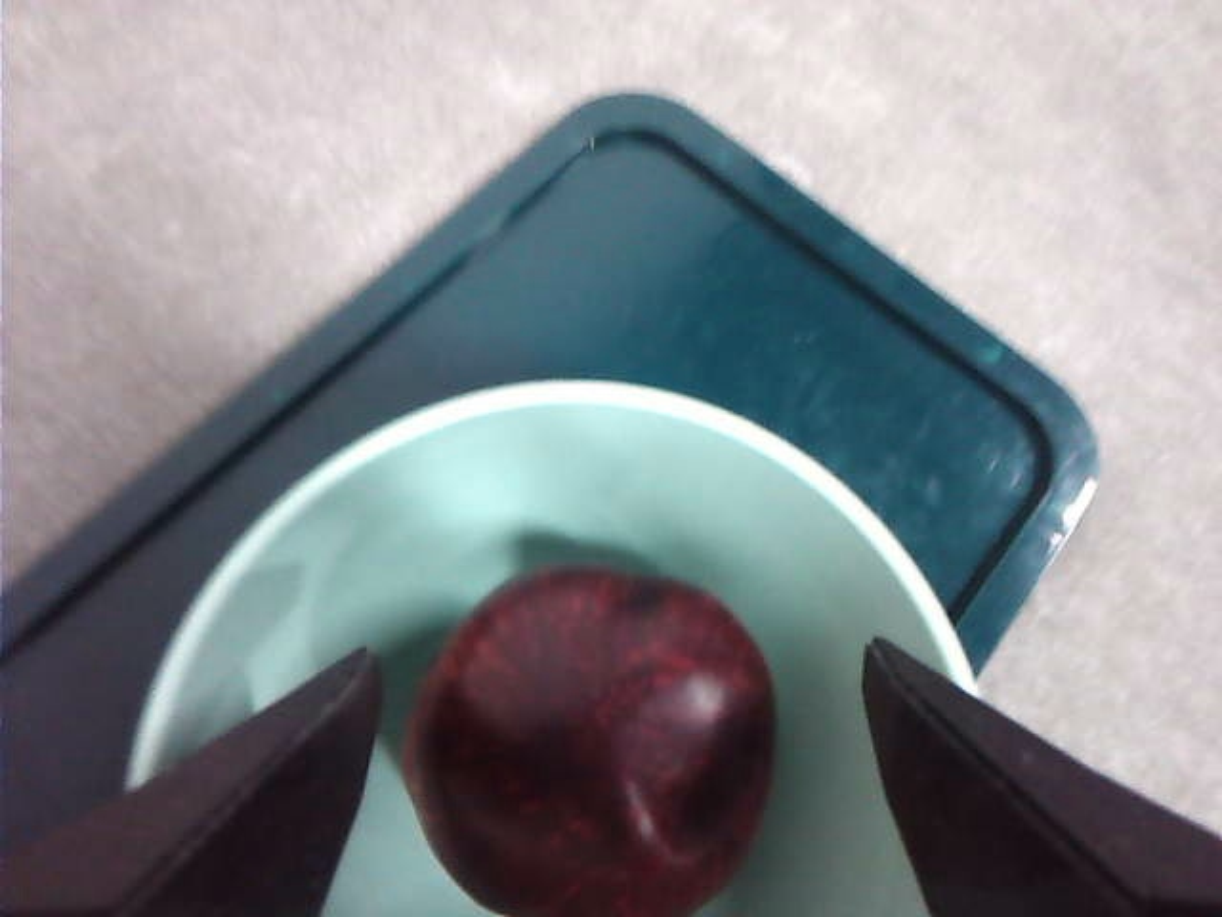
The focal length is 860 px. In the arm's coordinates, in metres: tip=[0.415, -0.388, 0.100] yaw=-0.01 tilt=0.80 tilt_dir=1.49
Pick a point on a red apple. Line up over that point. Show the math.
Red apple: pixel (587, 755)
Spot straight below the gripper: (628, 681)
Gap right in the picture ≈ -0.006 m
Gap up in the picture ≈ -0.010 m
Picture right, in the arm's axes = (cos(yaw), sin(yaw)) = (cos(-0.01), sin(-0.01)) = (1.000, -0.010)
Picture up, in the arm's axes = (-sin(yaw), cos(yaw)) = (0.010, 1.000)
Move = gap right * picture right + gap up * picture up = -0.006 * (1.000, -0.010) + (-0.010) * (0.010, 1.000) = (-0.006, -0.010) m
New position = tip + move = (0.415, -0.388) + (-0.006, -0.010) = (0.409, -0.398) m
Distance to move = sqrt((-0.006)^2 + (-0.010)^2) = 0.012 m
Already lined up (within 0.02 m)? 0.012 < 0.02, so yes
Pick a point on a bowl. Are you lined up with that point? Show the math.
Bowl: pixel (503, 482)
Spot straight below the gripper: (628, 681)
Gap right in the picture ≈ -0.022 m
Gap up in the picture ≈ 0.041 m
Picture right, in the arm's axes = (cos(yaw), sin(yaw)) = (cos(-0.01), sin(-0.01)) = (1.000, -0.010)
Picture up, in the arm's axes = (-sin(yaw), cos(yaw)) = (0.010, 1.000)
Move = gap right * picture right + gap up * picture up = -0.022 * (1.000, -0.010) + 0.041 * (0.010, 1.000) = (-0.022, 0.041) m
New position = tip + move = (0.415, -0.388) + (-0.022, 0.041) = (0.393, -0.347) m
Distance to move = sqrt((-0.022)^2 + 0.041^2) = 0.047 m
Lined up (within 0.02 m)? 0.047 >= 0.02, so no
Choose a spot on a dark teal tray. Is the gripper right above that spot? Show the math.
Dark teal tray: pixel (638, 249)
Spot straight below the gripper: (628, 681)
Gap right in the picture ≈ 0.007 m
Gap up in the picture ≈ 0.118 m
Picture right, in the arm's axes = (cos(yaw), sin(yaw)) = (cos(-0.01), sin(-0.01)) = (1.000, -0.010)
Picture up, in the arm's axes = (-sin(yaw), cos(yaw)) = (0.010, 1.000)
Move = gap right * picture right + gap up * picture up = 0.007 * (1.000, -0.010) + 0.118 * (0.010, 1.000) = (0.008, 0.118) m
New position = tip + move = (0.415, -0.388) + (0.008, 0.118) = (0.423, -0.270) m
Distance to move = sqrt(0.008^2 + 0.118^2) = 0.118 m
Lined up (within 0.02 m)? 0.118 >= 0.02, so no
